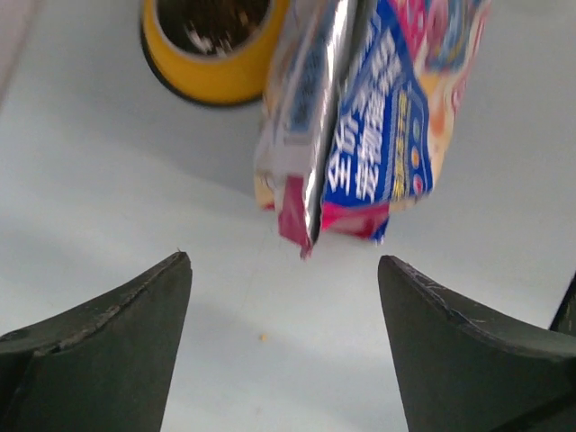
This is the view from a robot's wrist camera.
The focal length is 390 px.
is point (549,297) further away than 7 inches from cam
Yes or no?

Yes.

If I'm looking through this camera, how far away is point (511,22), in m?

That's 0.405 meters.

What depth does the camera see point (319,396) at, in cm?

The depth is 42.7 centimeters.

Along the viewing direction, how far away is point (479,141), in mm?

I'd estimate 407 millimeters.

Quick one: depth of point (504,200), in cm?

It's roughly 40.1 centimeters from the lens.

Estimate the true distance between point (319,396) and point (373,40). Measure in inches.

~14.7 inches

